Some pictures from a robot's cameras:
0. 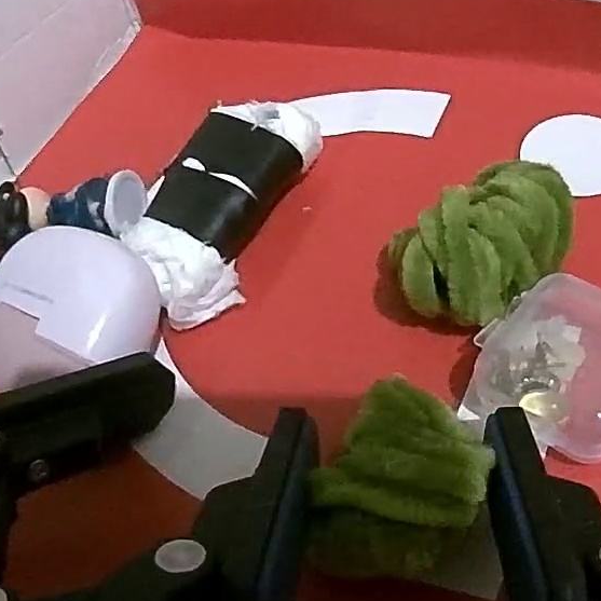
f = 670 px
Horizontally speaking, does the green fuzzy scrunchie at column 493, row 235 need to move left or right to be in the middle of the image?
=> left
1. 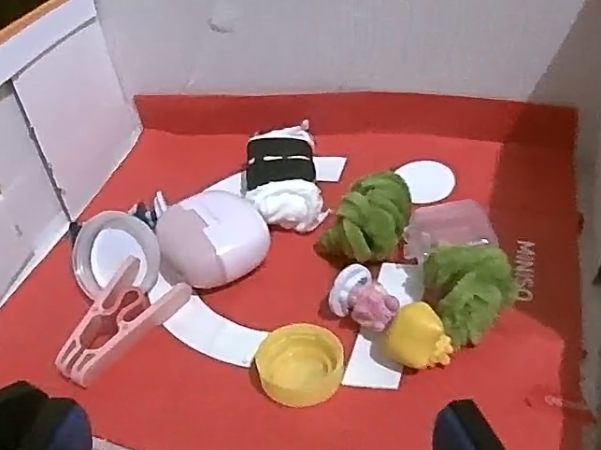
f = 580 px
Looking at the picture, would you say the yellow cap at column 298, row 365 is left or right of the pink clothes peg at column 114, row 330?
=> right
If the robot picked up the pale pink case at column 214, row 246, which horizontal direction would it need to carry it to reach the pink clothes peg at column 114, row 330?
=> left
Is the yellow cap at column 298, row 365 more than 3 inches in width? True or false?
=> false
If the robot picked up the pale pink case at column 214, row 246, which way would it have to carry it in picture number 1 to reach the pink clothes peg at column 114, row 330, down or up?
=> down
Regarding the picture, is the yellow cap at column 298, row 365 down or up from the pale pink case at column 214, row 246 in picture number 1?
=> down
